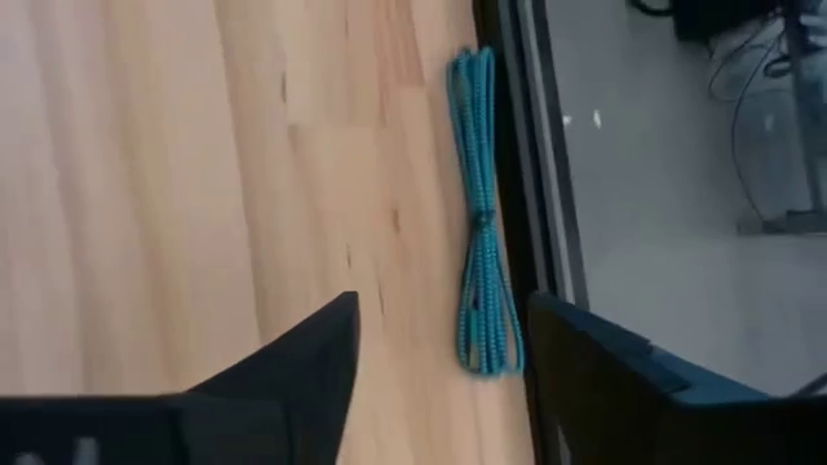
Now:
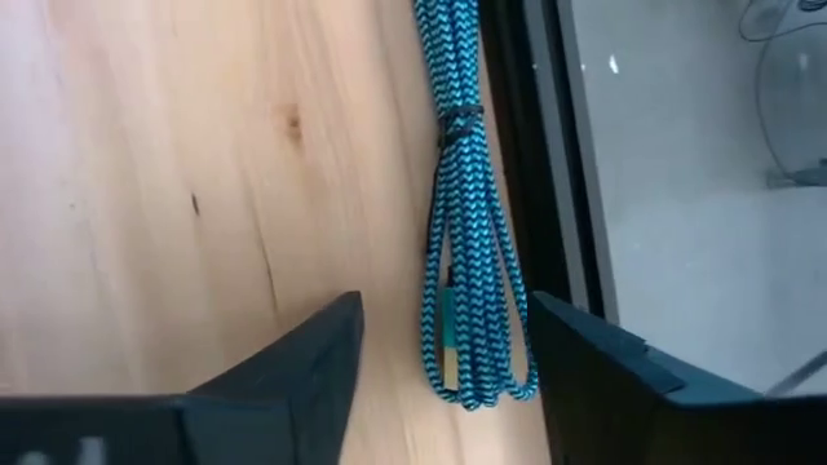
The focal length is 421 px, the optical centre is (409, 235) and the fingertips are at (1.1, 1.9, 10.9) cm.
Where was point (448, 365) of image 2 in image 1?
[472, 354]
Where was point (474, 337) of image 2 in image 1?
[488, 338]
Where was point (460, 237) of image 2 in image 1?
[482, 282]
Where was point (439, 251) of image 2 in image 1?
[470, 289]
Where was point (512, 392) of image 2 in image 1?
[508, 371]
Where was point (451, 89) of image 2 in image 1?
[479, 197]
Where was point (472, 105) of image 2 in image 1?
[490, 207]
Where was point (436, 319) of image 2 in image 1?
[466, 328]
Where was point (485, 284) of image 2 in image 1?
[495, 309]
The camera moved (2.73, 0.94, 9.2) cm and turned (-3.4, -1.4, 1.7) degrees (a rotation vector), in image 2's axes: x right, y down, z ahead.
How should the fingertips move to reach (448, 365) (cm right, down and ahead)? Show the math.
In image 1: (472, 354)
Lens distortion: small
Without the rotation = (472, 354) rotated by (3.4, 1.4, -1.7) degrees = (485, 326)
Parallax in y = 326 - 365 = -39 px
Pixels from centre = 326 - 235 = 91 px
Depth = (focal length * move down - pixels from centre * move ahead) / parallax = (421 * 0.94 - 91 * 9.2) / (-39) = (395.74 - 837.2) / (-39) = -441.46 / (-39) = 11.3 cm
Right of the camera = (x - centre x) * depth / focal length = (448 - 409) * 11.3 / 421 = 1.0 cm
Down from the camera = (y - centre y) * depth / focal length = (365 - 235) * 11.3 / 421 = 3.5 cm
Offset = (right, down, depth) - fingertips = (1.0, 3.5, 11.3) - (1.1, 1.9, 10.9) = (-0.1, 1.6, 0.4) cm
Between the fingers? maybe
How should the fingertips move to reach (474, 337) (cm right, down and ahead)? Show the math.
In image 1: (488, 338)
Lens distortion: small
Without the rotation = (488, 338) rotated by (3.4, 1.4, -1.7) degrees = (500, 310)
Parallax in y = 310 - 337 = -27 px
Pixels from centre = 310 - 235 = 75 px
Depth = (focal length * move down - pixels from centre * move ahead) / parallax = (421 * 0.94 - 75 * 9.2) / (-27) = (395.74 - 690) / (-27) = -294.26 / (-27) = 10.9 cm
Right of the camera = (x - centre x) * depth / focal length = (474 - 409) * 10.9 / 421 = 1.7 cm
Down from the camera = (y - centre y) * depth / focal length = (337 - 235) * 10.9 / 421 = 2.6 cm
Offset = (right, down, depth) - fingertips = (1.7, 2.6, 10.9) - (1.1, 1.9, 10.9) = (0.6, 0.7, 0.0) cm
Between the fingers? yes
